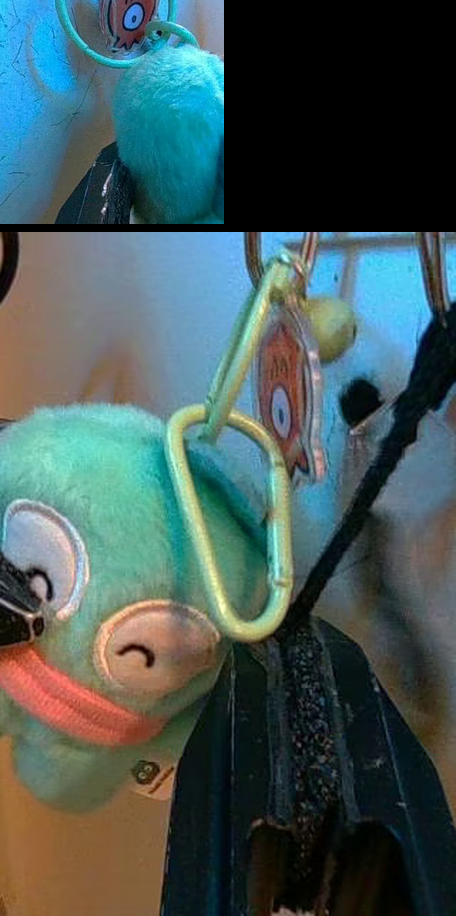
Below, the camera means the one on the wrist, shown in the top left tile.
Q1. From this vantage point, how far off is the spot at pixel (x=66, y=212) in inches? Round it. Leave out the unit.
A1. 3

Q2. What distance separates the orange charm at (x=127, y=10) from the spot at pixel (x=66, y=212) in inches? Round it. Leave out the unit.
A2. 3

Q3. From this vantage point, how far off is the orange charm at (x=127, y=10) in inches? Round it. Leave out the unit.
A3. 4

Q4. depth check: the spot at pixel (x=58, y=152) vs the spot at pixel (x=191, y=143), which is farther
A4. spot at pixel (x=58, y=152)

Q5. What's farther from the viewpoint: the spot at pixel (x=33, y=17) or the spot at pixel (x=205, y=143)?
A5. spot at pixel (x=33, y=17)

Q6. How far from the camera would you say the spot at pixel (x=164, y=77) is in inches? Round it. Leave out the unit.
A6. 3

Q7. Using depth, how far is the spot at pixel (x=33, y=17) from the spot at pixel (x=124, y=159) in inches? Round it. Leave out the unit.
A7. 2

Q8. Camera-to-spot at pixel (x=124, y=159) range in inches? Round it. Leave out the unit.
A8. 3

